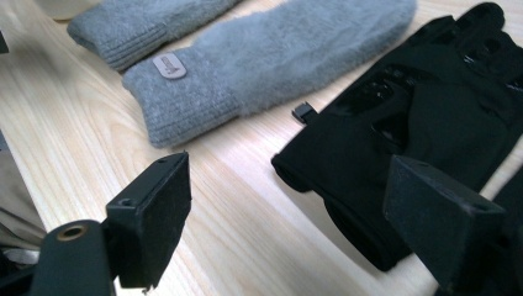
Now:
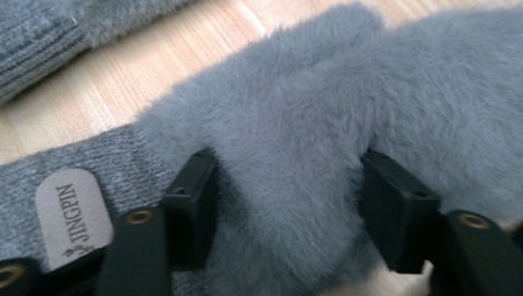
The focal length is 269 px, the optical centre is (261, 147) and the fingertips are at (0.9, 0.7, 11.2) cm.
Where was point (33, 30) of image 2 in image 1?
[147, 28]
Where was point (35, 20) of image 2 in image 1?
[148, 24]
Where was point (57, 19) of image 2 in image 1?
[157, 23]
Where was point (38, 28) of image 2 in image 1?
[149, 27]
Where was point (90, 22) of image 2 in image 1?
[170, 24]
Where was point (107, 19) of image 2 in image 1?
[178, 23]
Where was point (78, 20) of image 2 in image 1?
[166, 23]
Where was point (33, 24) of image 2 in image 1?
[147, 25]
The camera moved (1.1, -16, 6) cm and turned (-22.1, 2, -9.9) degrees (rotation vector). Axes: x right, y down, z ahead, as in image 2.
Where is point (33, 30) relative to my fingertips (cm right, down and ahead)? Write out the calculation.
Same point in image 1: (147, 28)
Lens distortion: small
With the camera's turn undone = (147, 28) rotated by (22.1, -2, 9.9) degrees = (136, -164)
Shift in y = -164 - 30 = -194 px
Pixels from centre = -164 - 147 = -311 px
Depth = (focal length * move down - pixels from centre * move ahead) / shift = (269 * (-16) - (-311) * 6) / (-194) = (-4304 - (-1866)) / (-194) = -2438 / (-194) = 12.6 cm
Right of the camera = (x - centre x) * depth / focal length = (33 - 261) * 12.6 / 269 = -10.7 cm
Down from the camera = (y - centre y) * depth / focal length = (30 - 147) * 12.6 / 269 = -5.5 cm
Offset = (right, down, depth) - fingertips = (-10.7, -5.5, 12.6) - (0.9, 0.7, 11.2) = (-11.6, -6.2, 1.4) cm
Is that point where the fingertips would close? no
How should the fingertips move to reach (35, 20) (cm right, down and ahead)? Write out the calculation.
Same point in image 1: (148, 24)
Lens distortion: small
With the camera's turn undone = (148, 24) rotated by (22.1, -2, 9.9) degrees = (137, -171)
Shift in y = -171 - 20 = -191 px
Pixels from centre = -171 - 147 = -318 px
Depth = (focal length * move down - pixels from centre * move ahead) / shift = (269 * (-16) - (-318) * 6) / (-191) = (-4304 - (-1908)) / (-191) = -2396 / (-191) = 12.5 cm
Right of the camera = (x - centre x) * depth / focal length = (35 - 261) * 12.5 / 269 = -10.5 cm
Down from the camera = (y - centre y) * depth / focal length = (20 - 147) * 12.5 / 269 = -5.9 cm
Offset = (right, down, depth) - fingertips = (-10.5, -5.9, 12.5) - (0.9, 0.7, 11.2) = (-11.4, -6.6, 1.3) cm
Is that point where the fingertips would close? no
